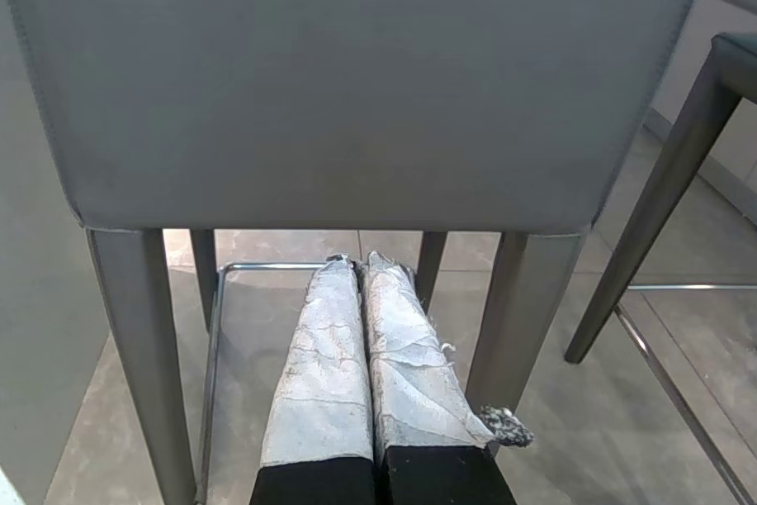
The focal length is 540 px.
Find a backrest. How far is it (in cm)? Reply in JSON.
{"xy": [382, 114], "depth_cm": 31.4}
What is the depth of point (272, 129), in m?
0.320
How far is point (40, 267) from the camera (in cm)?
75.4
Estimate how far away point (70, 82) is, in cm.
30.1
